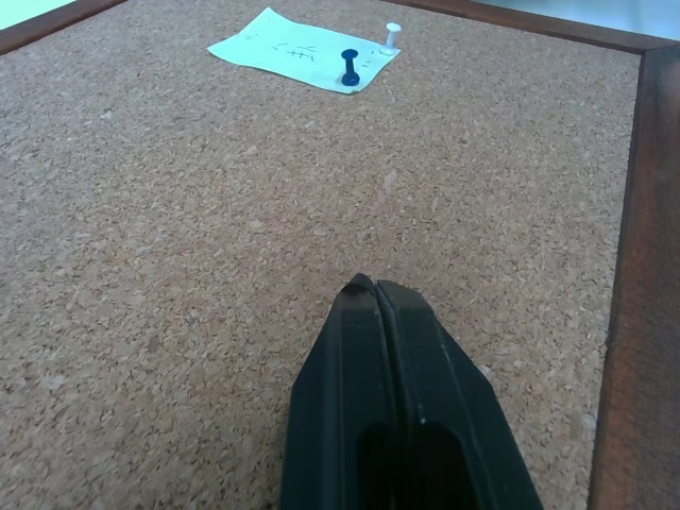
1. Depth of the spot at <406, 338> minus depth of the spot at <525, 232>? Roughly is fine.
-50mm.
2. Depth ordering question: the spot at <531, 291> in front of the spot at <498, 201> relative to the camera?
Yes.
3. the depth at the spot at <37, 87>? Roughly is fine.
170mm.
